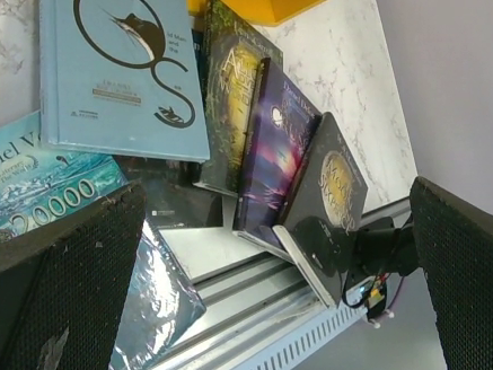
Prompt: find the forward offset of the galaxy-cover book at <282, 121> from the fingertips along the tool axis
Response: I'd say 274 millimeters.

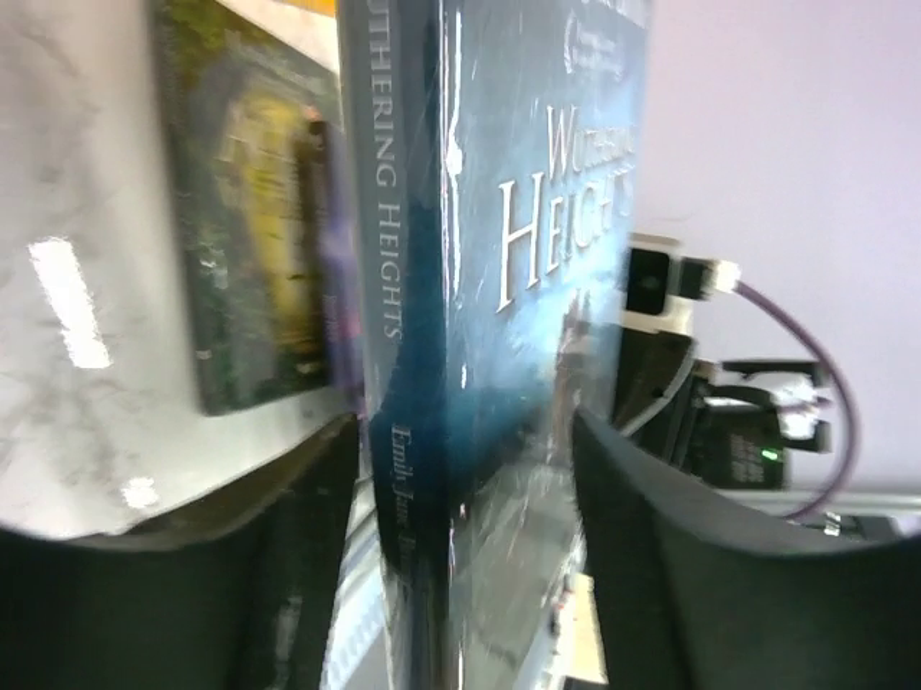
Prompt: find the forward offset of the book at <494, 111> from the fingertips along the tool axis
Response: I'd say 24 millimeters.

